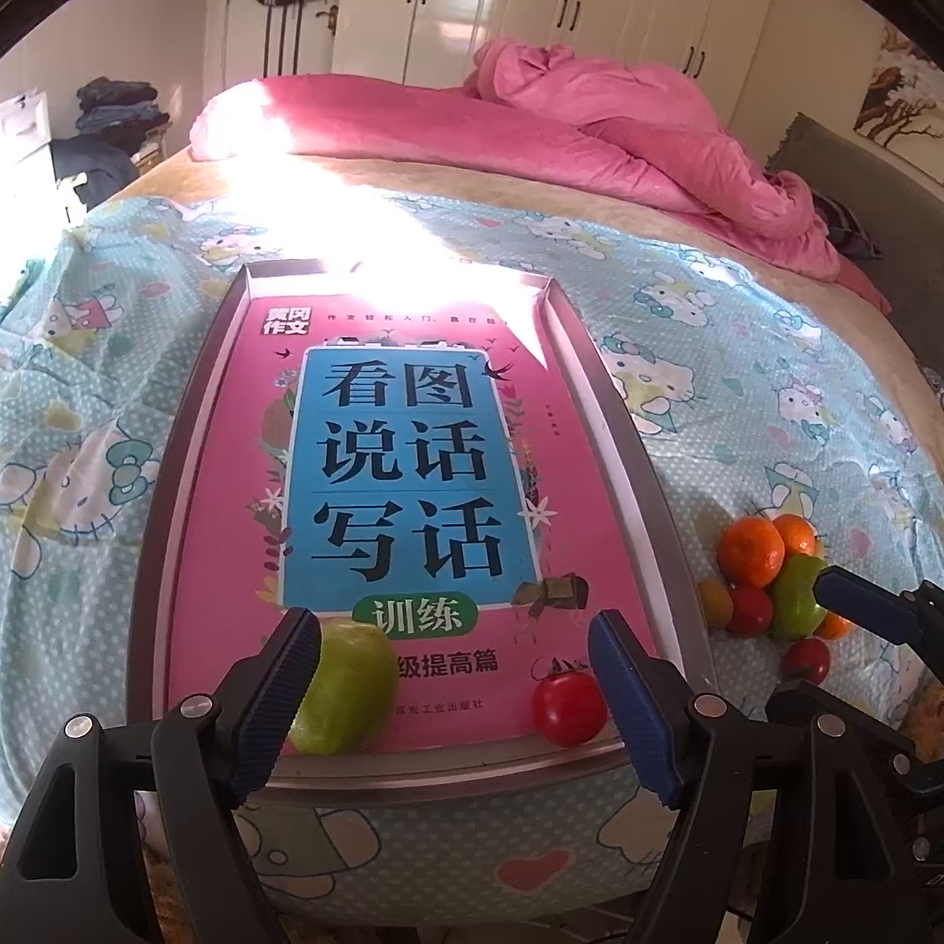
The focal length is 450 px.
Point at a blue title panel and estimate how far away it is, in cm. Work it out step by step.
Pixel: (409, 465)
Edge pixels: (286, 478), (521, 478)
Span in the image = 521 - 286 = 235 px
Physical span ≈ 11.5 cm
Depth = focal length * physical span / span in the image = 450 * 11.5 / 235 = 22.0 cm
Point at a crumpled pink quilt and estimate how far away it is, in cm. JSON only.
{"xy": [597, 139], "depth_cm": 60.4}
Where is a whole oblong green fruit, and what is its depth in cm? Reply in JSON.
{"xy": [344, 687], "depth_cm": 12.4}
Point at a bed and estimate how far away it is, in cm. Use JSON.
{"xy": [794, 407], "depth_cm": 34.0}
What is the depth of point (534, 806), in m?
0.148
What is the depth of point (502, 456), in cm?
22.9
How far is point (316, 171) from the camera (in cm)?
46.4
